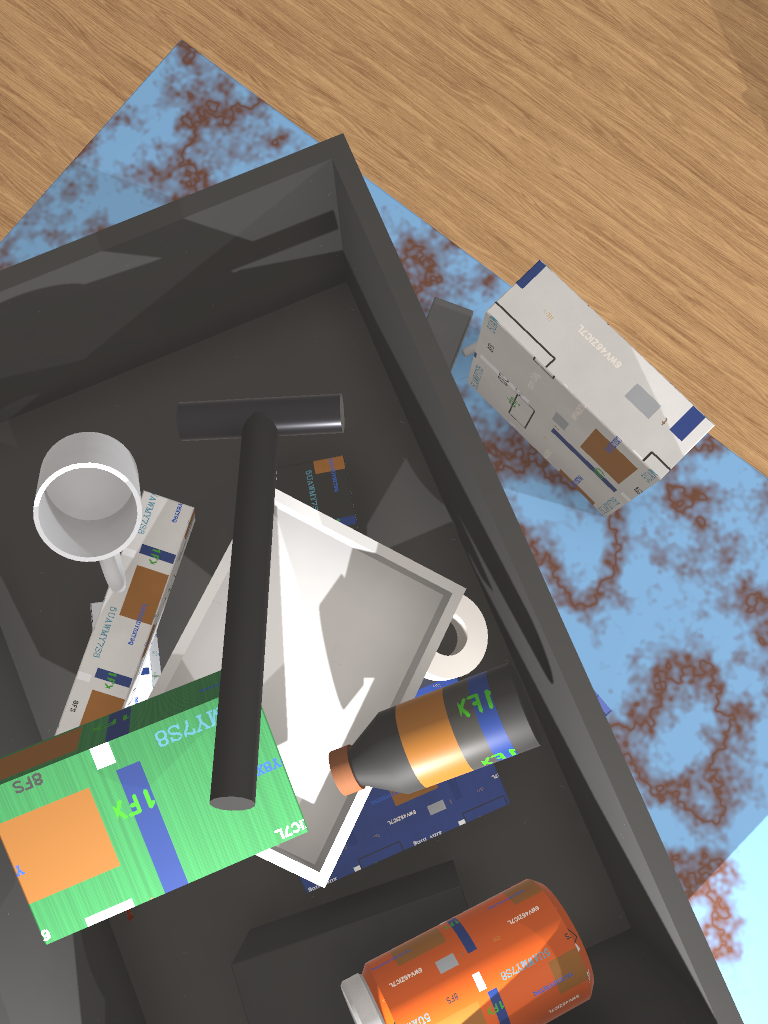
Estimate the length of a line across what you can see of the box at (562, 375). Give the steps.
True size ≈ 16.2 cm
Opposite edges: (491, 306), (664, 475)
Size in pixels = sqrt((664 - 491)^2 + (475 - 306)^2) = 242 px
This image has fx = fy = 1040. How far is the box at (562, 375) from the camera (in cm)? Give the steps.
Distance from the camera = focal length * true size / size in pixels = 1040 * 16.2 / 242 = 69.6 cm
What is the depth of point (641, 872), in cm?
63.9
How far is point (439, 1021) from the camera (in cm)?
62.4
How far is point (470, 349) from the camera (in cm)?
87.1
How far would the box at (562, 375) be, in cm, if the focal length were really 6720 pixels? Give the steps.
Distance from the camera = focal length * true size / size in pixels = 6720 * 16.2 / 242 = 449.9 cm
